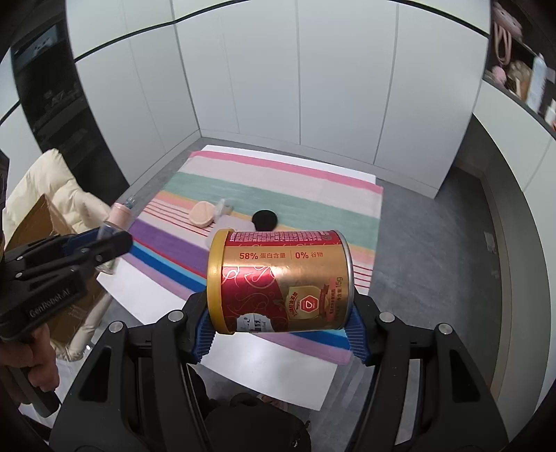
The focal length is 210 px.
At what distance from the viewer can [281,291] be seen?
0.086m

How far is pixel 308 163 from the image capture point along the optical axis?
1.851 ft

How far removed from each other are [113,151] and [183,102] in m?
0.653

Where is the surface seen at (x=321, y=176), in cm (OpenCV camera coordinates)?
(10.7, -10.7, 52.8)

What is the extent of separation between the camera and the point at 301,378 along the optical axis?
0.255 meters

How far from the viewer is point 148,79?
970 mm

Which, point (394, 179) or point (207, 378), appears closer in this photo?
point (207, 378)

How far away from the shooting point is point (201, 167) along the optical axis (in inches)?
23.27

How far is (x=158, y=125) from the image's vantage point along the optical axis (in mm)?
1229

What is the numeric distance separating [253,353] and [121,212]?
27.3cm

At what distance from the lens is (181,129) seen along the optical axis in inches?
56.28

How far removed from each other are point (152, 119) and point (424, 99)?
5.262ft

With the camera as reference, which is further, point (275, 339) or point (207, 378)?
point (207, 378)

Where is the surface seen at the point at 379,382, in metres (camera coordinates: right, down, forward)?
(0.029, 0.047, 0.043)

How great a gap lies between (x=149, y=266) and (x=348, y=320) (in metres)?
0.433

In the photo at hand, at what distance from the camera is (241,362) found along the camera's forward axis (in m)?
0.275

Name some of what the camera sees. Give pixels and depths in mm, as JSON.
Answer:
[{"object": "bottle", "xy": [116, 223], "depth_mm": 143}]

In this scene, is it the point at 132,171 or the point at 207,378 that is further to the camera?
the point at 132,171
